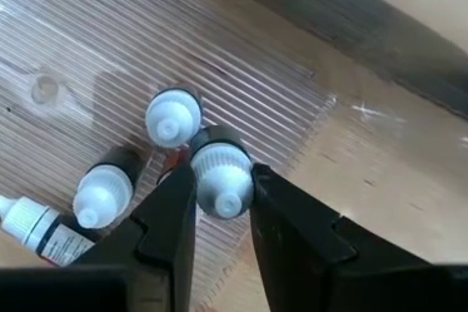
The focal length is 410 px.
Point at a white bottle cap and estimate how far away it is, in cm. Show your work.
Position in the image: (173, 117)
Edges: (151, 140), (194, 96)
Size in pixels = √((194 − 151)² + (140 − 96)²) = 62 px
Actual size ≈ 2.1 cm
Depth = focal length × actual size ÷ size in pixels = 410 × 2.1 ÷ 62 = 13.9 cm
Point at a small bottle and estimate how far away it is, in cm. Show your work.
Position in the image: (31, 218)
Edges: (27, 248), (51, 208)
Size in pixels = √((51 − 27)² + (248 − 208)²) = 47 px
Actual size ≈ 1.8 cm
Depth = focal length × actual size ÷ size in pixels = 410 × 1.8 ÷ 47 = 15.7 cm
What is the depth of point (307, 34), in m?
0.157
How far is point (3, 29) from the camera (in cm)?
16.4
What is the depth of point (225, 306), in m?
0.177
